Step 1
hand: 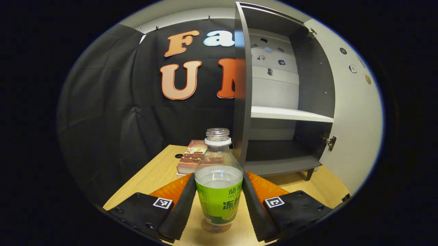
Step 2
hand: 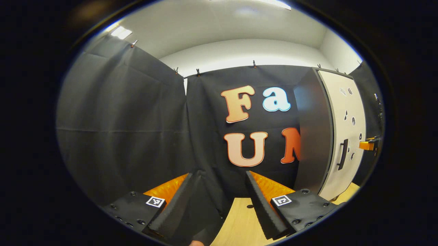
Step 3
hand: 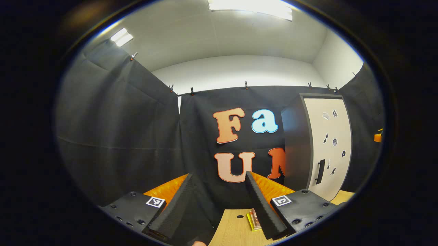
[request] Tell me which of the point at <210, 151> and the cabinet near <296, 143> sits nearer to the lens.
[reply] cabinet near <296, 143>
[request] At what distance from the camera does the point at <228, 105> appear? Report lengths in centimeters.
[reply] 102.3
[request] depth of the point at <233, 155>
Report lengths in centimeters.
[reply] 88.9
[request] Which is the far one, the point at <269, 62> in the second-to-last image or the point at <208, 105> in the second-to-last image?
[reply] point at <269, 62> in the second-to-last image
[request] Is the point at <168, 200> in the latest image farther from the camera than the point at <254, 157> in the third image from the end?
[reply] No.
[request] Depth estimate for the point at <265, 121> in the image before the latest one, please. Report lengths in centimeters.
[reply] 80.0
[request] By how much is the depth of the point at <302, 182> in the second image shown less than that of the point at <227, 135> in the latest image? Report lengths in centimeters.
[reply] 49.5
